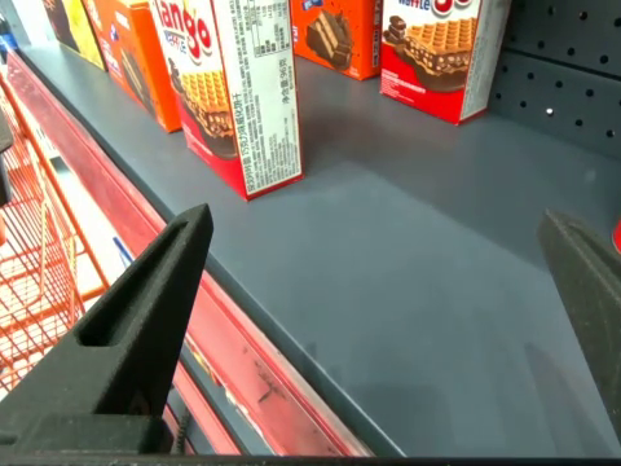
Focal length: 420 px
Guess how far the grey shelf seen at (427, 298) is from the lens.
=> 22.0 cm
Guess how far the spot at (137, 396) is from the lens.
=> 8.1 cm
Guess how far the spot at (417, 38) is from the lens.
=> 36.5 cm
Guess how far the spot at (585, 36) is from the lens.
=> 31.2 cm
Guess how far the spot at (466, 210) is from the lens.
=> 27.5 cm
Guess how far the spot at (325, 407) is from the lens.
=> 18.5 cm
